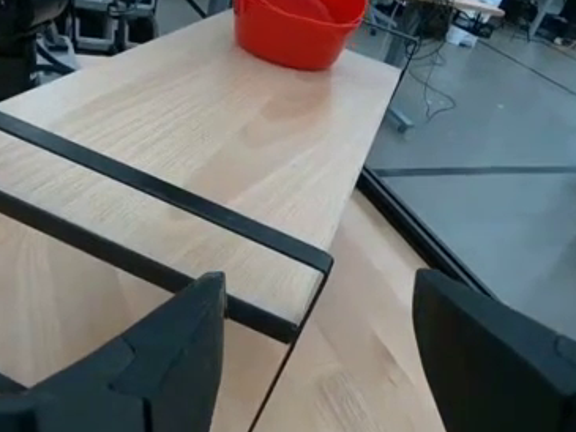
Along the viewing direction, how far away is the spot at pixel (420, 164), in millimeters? 2705 mm
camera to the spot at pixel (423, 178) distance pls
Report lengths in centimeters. 260.5 cm
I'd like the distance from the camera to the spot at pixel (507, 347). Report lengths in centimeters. 7.3 cm
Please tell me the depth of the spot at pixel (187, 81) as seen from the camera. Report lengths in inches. 14.2 in
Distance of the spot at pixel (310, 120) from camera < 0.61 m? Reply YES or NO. YES
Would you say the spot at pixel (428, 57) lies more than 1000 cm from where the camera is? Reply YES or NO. NO
